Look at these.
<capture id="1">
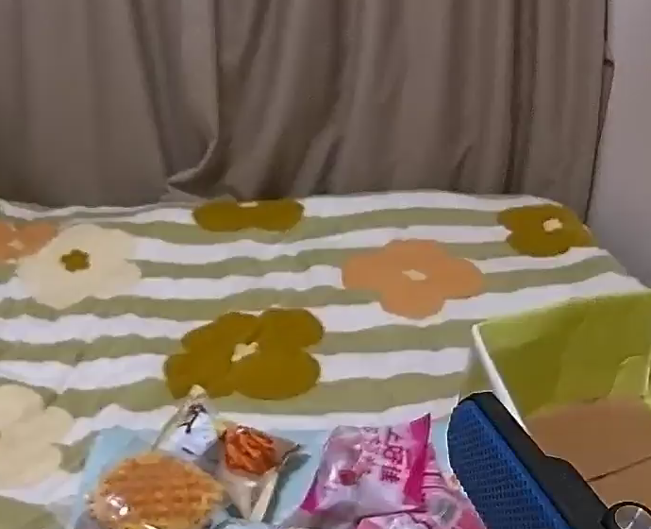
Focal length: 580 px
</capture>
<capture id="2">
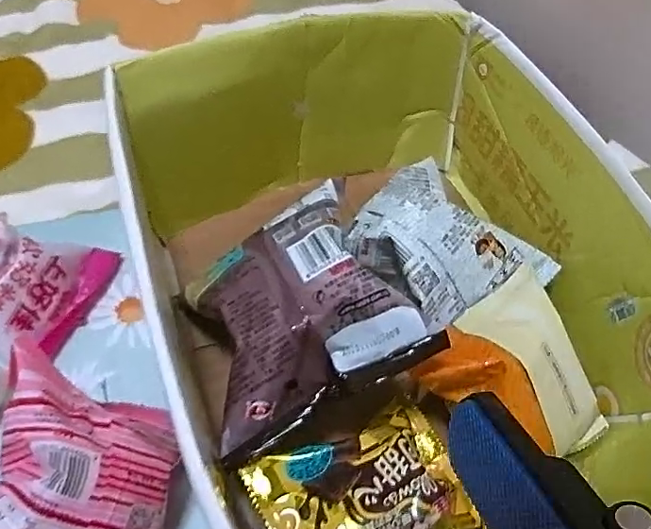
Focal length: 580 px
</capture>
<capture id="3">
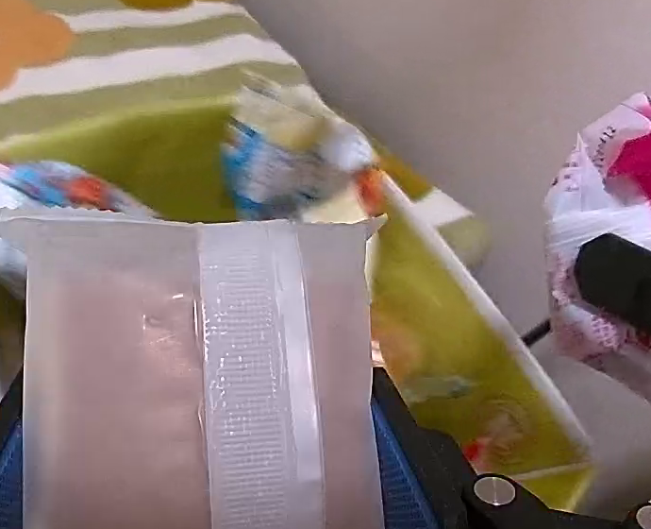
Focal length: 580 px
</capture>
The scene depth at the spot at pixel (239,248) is 104 millimeters.
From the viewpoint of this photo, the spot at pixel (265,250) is 106 millimeters away.
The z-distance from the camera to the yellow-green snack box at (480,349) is 330 millimeters.
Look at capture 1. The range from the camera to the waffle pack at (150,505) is 370 millimeters.
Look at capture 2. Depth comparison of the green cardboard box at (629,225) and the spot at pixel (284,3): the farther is the spot at pixel (284,3).
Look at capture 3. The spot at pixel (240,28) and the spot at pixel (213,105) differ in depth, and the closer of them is the spot at pixel (213,105).
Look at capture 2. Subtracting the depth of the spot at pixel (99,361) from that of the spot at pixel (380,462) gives -72 millimeters.
